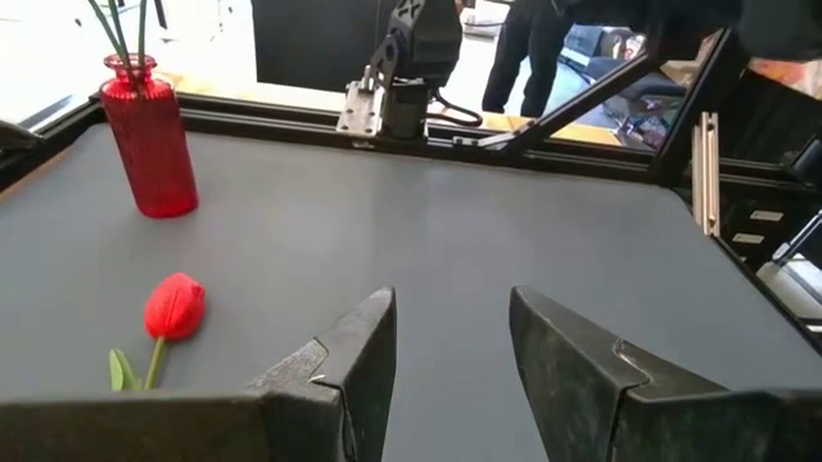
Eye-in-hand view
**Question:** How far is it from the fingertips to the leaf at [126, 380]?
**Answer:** The straight-line distance between the gripper tips and the leaf at [126, 380] is 9.4 in.

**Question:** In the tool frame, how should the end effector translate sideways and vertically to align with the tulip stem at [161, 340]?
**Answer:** The sideways and vertical offset from the gripper's axis to the tulip stem at [161, 340] is 6.8 in left and 3.9 in down.

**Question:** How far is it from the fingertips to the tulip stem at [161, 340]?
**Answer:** The straight-line distance between the gripper tips and the tulip stem at [161, 340] is 9.3 in.

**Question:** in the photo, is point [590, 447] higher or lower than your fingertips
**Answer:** In the photo, point [590, 447] appears lower than the fingertips.

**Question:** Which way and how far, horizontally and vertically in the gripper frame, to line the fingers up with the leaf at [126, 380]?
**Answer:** The sideways and vertical offset from the gripper's axis to the leaf at [126, 380] is 7.2 in left and 4.4 in down.

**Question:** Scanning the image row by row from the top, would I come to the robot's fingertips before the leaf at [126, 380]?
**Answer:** Yes.

